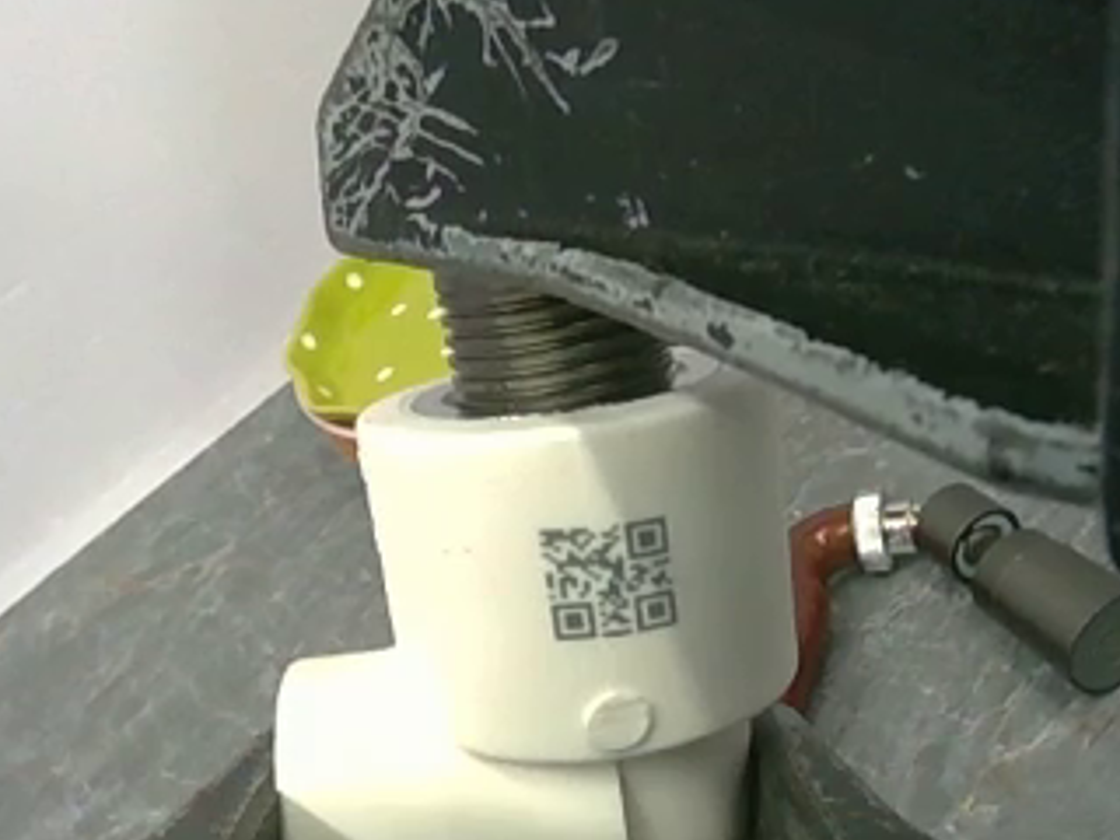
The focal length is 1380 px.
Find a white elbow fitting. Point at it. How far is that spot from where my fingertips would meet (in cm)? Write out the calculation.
Where the fingertips would meet: pixel (543, 743), depth ≈ 14.9 cm
White elbow fitting: pixel (512, 785), depth ≈ 12.0 cm
Ahead = object depth - fingertip depth = 12.0 - 14.9 = -2.9 cm
Right of the fingertips ≈ -0.2 cm
Down from the fingertips ≈ 0.0 cm
Distance = sqrt(ahead^2 + right^2 + down^2) = sqrt((-2.9)^2 + (-0.2)^2 + 0.0^2) = 2.9 cm
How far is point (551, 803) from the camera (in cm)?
11.9
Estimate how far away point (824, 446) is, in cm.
45.4
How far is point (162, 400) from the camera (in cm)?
69.5
